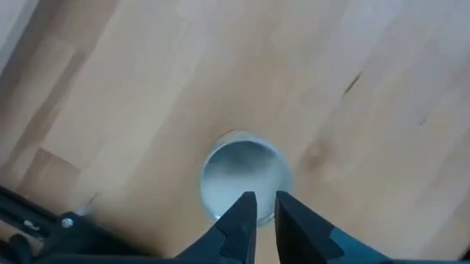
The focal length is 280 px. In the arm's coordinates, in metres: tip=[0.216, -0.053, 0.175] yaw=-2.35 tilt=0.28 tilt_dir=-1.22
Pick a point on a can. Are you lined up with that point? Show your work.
Can: at (243, 175)
Where the gripper would land: (236, 169)
Error right in the picture ~ 0.005 m
Error up in the picture ~ -0.005 m
Picture right, in the arm's axes = (cos(yaw), sin(yaw)) = (cos(-2.35), sin(-2.35)) = (-0.703, -0.711)
Picture up, in the arm's axes = (-sin(yaw), cos(yaw)) = (0.711, -0.703)
Move = error right * picture right + error up * picture up = 0.005 * (-0.703, -0.711) + (-0.005) * (0.711, -0.703) = (-0.007, 0.000) m
Target = tip + move = (0.216, -0.053) + (-0.007, 0.000) = (0.209, -0.053) m
Distance to move = sqrt((-0.007)**2 + 0.000**2) = 0.007 m
Lined up (within 0.02 m)? 0.007 < 0.02, so yes
